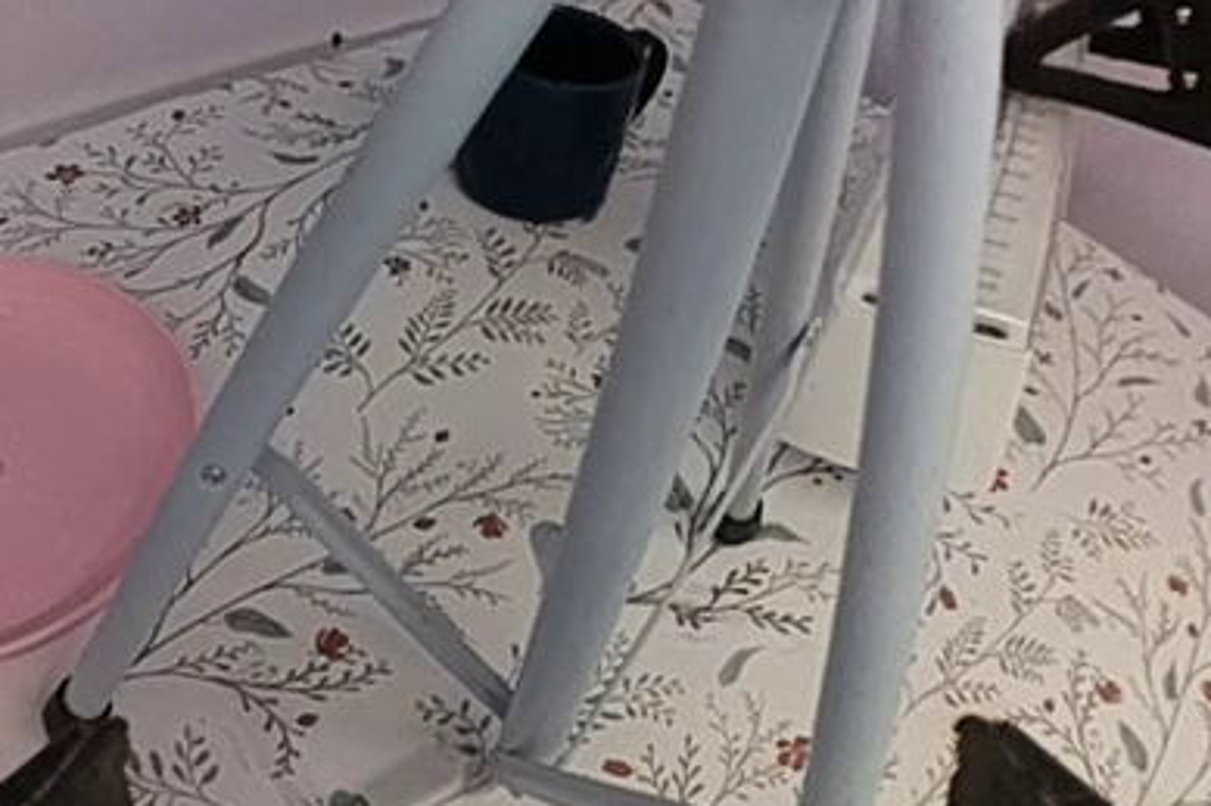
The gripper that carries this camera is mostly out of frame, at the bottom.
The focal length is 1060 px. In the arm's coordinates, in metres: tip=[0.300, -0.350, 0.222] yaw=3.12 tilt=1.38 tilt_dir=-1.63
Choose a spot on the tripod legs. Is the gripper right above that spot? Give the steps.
Tripod legs: pixel (639, 328)
Going straight down, the gripper lands: below the image
Error right in the image ≈ 0.019 m
Error up in the image ≈ 0.091 m
Image right, in the arm's axes = (cos(yaw), sin(yaw)) = (cos(3.12), sin(3.12)) = (-1.000, 0.022)
Image up, in the arm's axes = (-sin(yaw), cos(yaw)) = (-0.022, -1.000)
Move = error right × image right + error up × image up = 0.019 × (-1.000, 0.022) + 0.091 × (-0.022, -1.000) = (-0.021, -0.091) m
New position = tip + move = (0.300, -0.350) + (-0.021, -0.091) = (0.279, -0.441) m
Length of the move = √((-0.021)² + (-0.091)²) = 0.093 m
Lined up (within 0.02 m)? 0.093 ≥ 0.02, so no
